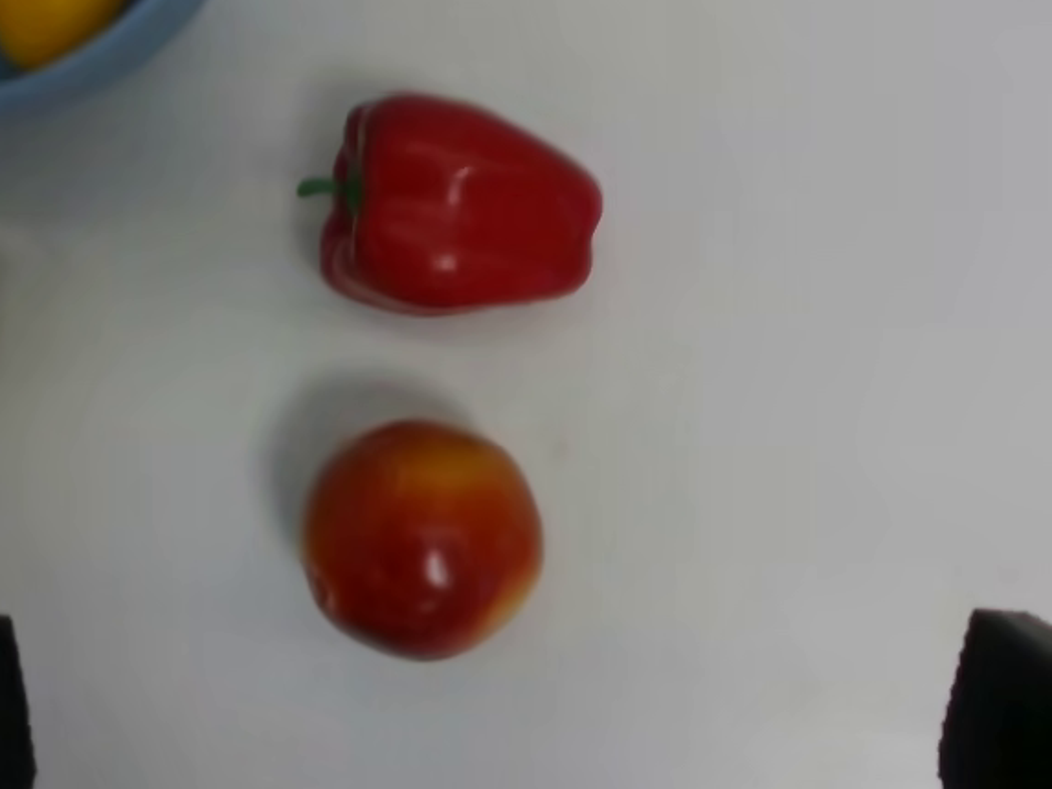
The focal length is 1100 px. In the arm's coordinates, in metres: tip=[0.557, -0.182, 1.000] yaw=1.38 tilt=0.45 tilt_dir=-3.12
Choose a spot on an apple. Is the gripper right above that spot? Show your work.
Apple: at (423, 538)
Going straight down, the gripper lands at: (546, 557)
Offset right in the picture ≈ -0.035 m
Offset up in the picture ≈ 0.007 m
Picture right, in the arm's axes = (cos(yaw), sin(yaw)) = (cos(1.38), sin(1.38)) = (0.190, 0.982)
Picture up, in the arm's axes = (-sin(yaw), cos(yaw)) = (-0.982, 0.190)
Move = offset right × picture right + offset up × picture up = -0.035 × (0.190, 0.982) + 0.007 × (-0.982, 0.190) = (-0.014, -0.033) m
New position = tip + move = (0.557, -0.182) + (-0.014, -0.033) = (0.543, -0.215) m
Distance to move = √((-0.014)² + (-0.033)²) = 0.036 m
Lined up (within 0.02 m)? 0.036 ≥ 0.02, so no
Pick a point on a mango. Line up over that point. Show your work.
Mango: at (39, 10)
Going straight down, the gripper lands at: (546, 557)
Offset right in the picture ≈ -0.155 m
Offset up in the picture ≈ 0.170 m
Picture right, in the arm's axes = (cos(yaw), sin(yaw)) = (cos(1.38), sin(1.38)) = (0.190, 0.982)
Picture up, in the arm's axes = (-sin(yaw), cos(yaw)) = (-0.982, 0.190)
Move = offset right × picture right + offset up × picture up = -0.155 × (0.190, 0.982) + 0.170 × (-0.982, 0.190) = (-0.196, -0.120) m
New position = tip + move = (0.557, -0.182) + (-0.196, -0.120) = (0.361, -0.302) m
Distance to move = √((-0.196)² + (-0.120)²) = 0.230 m
Already lined up (within 0.02 m)? 0.230 ≥ 0.02, so no
